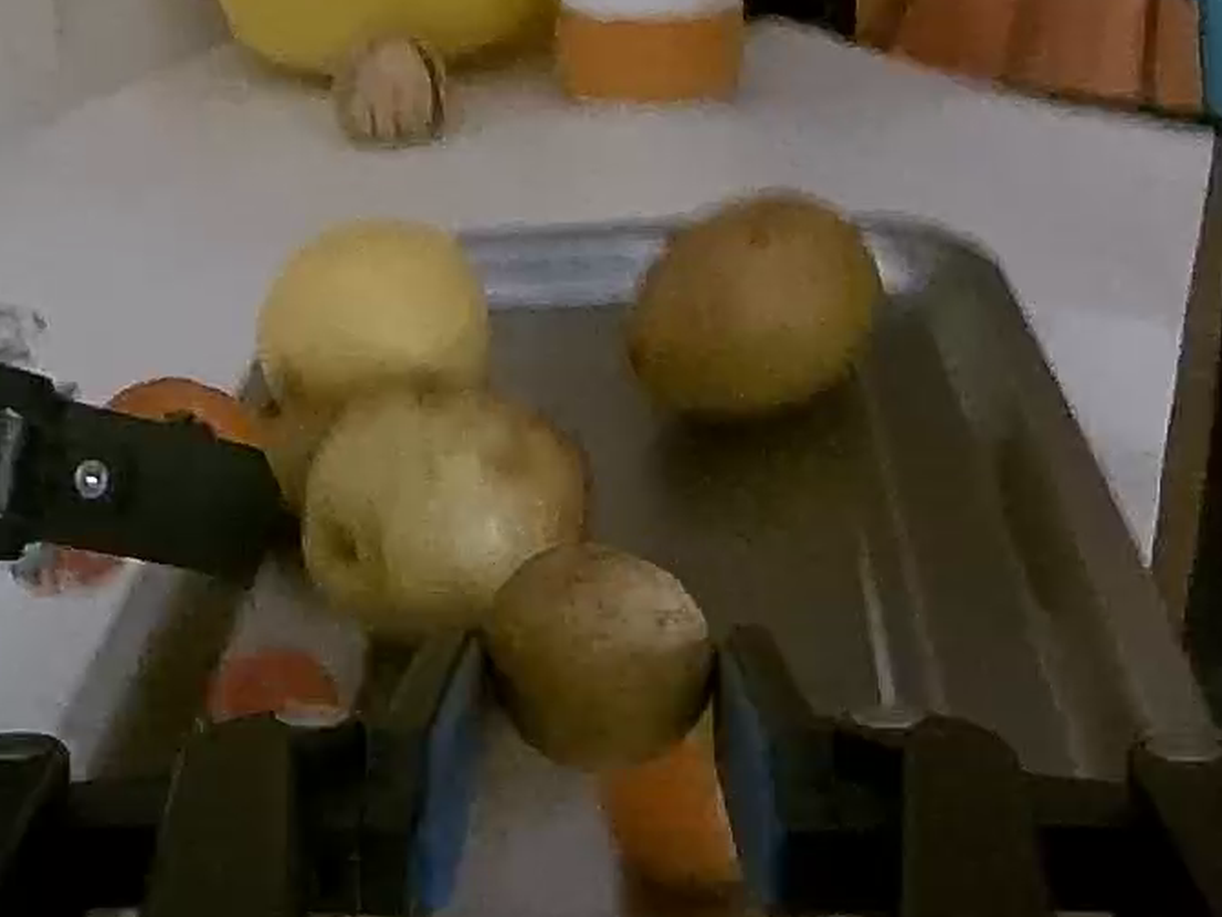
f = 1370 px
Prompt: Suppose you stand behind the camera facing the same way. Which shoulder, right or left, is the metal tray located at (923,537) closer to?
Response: Right

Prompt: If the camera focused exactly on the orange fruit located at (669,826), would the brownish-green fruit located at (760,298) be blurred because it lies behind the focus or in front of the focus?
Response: Behind the focus

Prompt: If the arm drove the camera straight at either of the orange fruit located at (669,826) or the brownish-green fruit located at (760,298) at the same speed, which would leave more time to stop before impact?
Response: The brownish-green fruit

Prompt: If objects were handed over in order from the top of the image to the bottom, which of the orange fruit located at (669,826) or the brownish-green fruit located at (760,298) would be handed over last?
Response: The orange fruit

